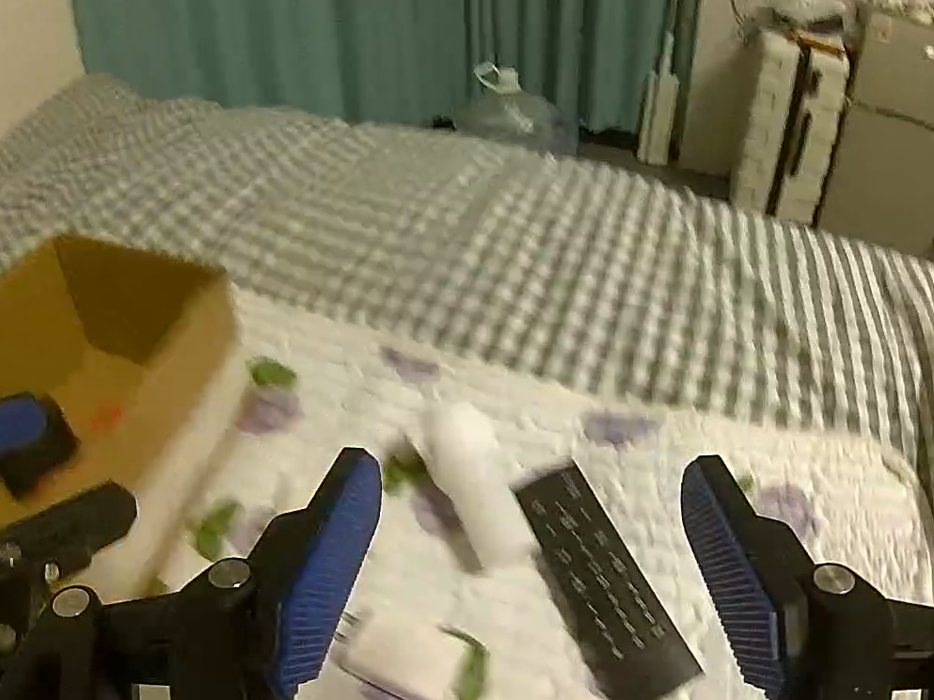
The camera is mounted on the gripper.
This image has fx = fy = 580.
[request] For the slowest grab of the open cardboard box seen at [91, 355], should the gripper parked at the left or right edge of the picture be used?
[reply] right
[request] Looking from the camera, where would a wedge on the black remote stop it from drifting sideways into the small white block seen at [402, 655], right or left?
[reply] left
